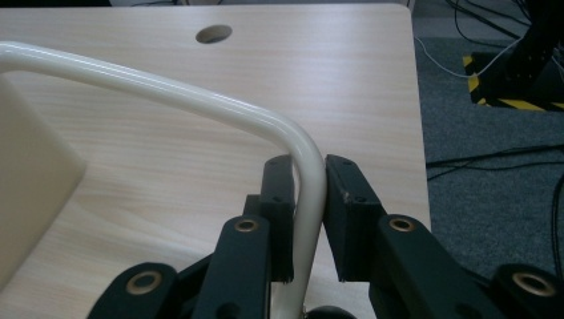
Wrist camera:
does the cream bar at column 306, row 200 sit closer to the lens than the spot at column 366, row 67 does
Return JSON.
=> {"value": true}
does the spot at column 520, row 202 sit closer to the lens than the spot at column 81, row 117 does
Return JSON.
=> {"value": false}
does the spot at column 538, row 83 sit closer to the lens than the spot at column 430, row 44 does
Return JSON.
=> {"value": true}
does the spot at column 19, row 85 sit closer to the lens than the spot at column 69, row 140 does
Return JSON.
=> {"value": false}
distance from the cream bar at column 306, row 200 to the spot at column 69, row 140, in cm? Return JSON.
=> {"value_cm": 29.6}
